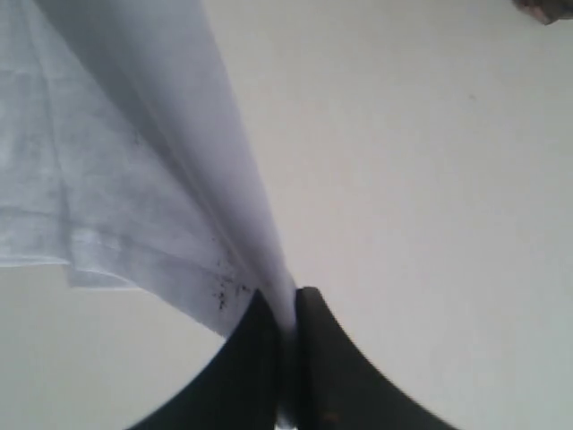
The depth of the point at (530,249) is 34 cm.
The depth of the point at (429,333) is 32 cm.
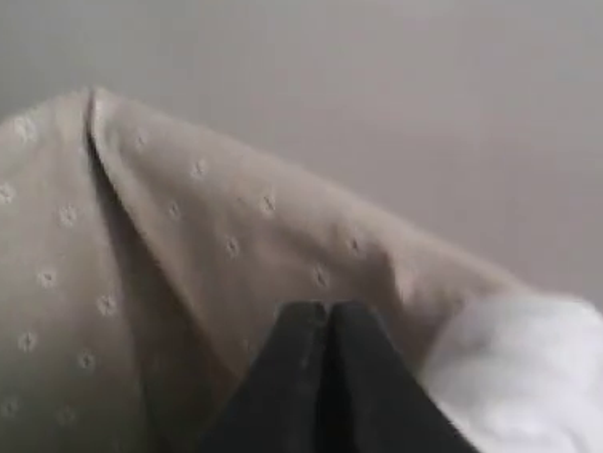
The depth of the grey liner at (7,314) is 40 cm.
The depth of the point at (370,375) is 9 cm.
